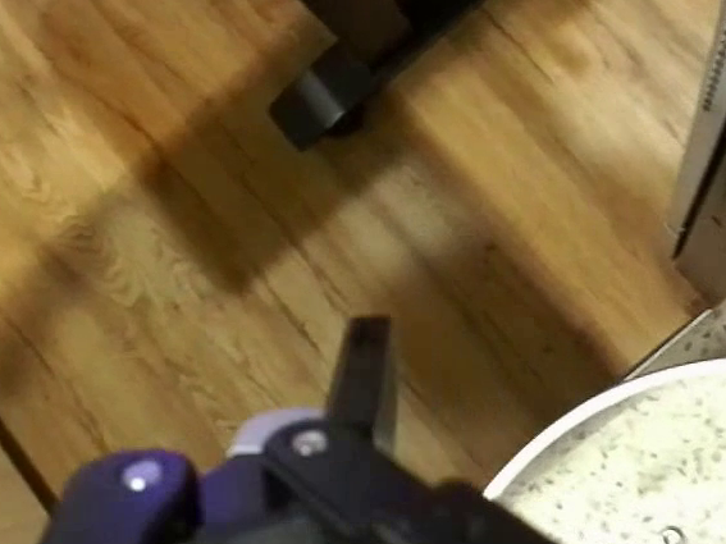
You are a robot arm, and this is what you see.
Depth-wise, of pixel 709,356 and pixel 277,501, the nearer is pixel 277,501.
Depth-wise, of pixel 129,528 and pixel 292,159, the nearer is pixel 129,528.
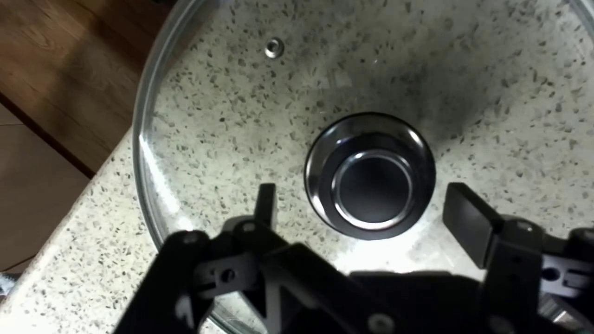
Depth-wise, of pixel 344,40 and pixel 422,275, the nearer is pixel 422,275.
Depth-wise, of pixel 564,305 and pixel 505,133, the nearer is pixel 564,305.
